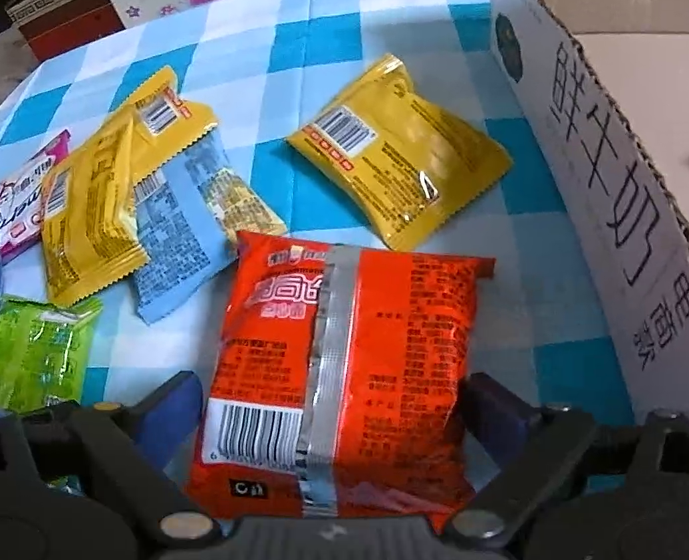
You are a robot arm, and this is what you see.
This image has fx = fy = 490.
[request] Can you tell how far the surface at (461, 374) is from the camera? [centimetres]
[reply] About 12.9 cm.
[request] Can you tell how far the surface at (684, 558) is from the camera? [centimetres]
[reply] About 4.3 cm.
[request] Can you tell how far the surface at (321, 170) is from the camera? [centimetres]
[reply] About 21.8 cm.
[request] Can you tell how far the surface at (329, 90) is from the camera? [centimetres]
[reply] About 24.5 cm.
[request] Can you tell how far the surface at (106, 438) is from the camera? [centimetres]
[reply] About 7.6 cm.
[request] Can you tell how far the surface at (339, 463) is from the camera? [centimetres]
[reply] About 11.7 cm.
